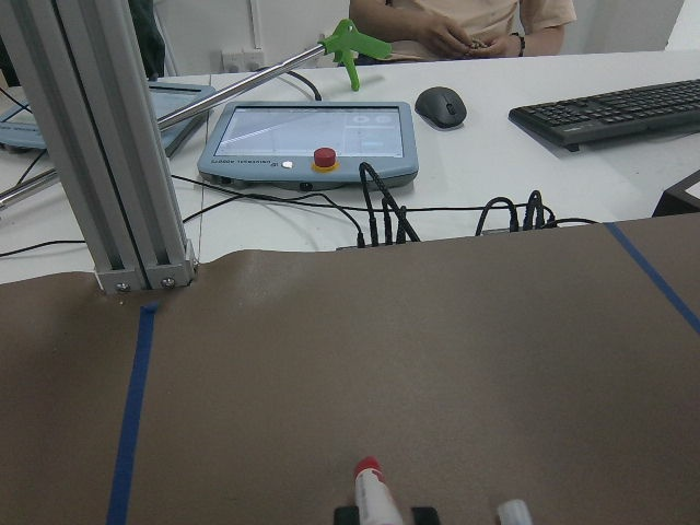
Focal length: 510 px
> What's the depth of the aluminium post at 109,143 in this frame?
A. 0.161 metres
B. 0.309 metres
B. 0.309 metres
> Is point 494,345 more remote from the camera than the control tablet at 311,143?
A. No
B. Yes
A. No
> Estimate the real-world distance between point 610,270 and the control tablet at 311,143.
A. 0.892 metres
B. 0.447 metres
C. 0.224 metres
B. 0.447 metres
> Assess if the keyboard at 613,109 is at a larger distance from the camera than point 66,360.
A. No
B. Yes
B. Yes
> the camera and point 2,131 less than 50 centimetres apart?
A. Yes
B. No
B. No
